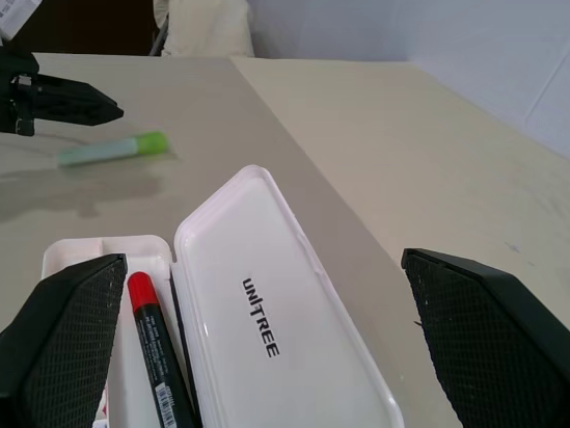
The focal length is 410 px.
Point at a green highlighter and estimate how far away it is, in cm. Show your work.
Location: (147, 143)
Endpoints: (58, 157), (167, 141)
Apparent size = √((167 − 58)² + (157 − 141)²) = 110 px
True size ≈ 11.4 cm
Distance from the camera = focal length × true size ÷ apparent size = 410 × 11.4 ÷ 110 = 42.5 cm
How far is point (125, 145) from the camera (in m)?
0.428
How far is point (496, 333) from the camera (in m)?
0.068
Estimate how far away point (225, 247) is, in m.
0.275
